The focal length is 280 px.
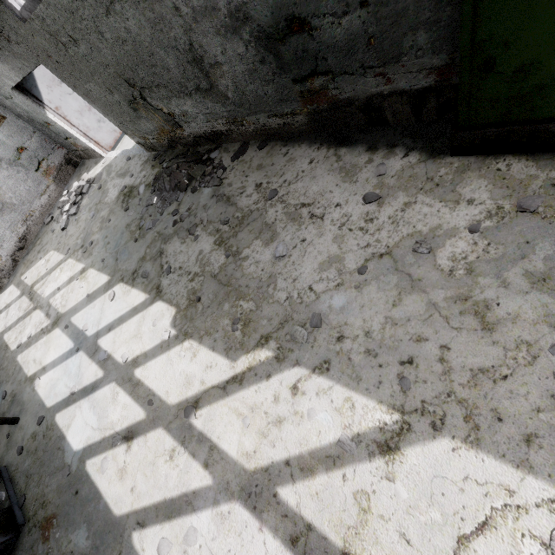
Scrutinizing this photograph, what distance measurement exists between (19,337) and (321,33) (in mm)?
8269

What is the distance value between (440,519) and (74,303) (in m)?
6.60

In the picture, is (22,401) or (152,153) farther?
(152,153)

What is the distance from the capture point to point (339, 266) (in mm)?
2975

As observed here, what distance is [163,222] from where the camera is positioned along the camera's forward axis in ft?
16.8

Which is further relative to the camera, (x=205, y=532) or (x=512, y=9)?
(x=205, y=532)

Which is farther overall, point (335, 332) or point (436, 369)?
point (335, 332)

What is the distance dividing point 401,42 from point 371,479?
3707 millimetres

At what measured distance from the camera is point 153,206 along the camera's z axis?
5508 mm

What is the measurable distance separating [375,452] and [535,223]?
2.25 meters

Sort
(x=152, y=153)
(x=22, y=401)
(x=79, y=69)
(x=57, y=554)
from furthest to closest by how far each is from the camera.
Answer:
(x=152, y=153)
(x=22, y=401)
(x=79, y=69)
(x=57, y=554)

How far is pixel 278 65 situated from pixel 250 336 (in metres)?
3.12

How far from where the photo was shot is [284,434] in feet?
8.57

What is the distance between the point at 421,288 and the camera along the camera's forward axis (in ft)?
8.16

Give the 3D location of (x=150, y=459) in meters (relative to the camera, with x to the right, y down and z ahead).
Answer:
(-1.50, 2.15, 3.28)

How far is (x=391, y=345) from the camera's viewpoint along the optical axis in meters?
2.44

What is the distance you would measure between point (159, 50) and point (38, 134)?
7.23m

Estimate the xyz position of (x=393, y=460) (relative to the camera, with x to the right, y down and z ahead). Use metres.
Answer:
(0.89, 1.40, 2.13)

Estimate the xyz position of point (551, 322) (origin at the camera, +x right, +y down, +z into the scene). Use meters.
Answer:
(1.95, 0.32, 1.97)

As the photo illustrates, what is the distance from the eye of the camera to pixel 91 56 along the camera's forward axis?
425 cm

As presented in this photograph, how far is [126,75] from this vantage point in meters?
4.35

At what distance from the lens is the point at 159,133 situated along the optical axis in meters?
5.62

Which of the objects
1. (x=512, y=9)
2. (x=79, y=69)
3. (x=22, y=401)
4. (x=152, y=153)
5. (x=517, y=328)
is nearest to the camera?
(x=512, y=9)
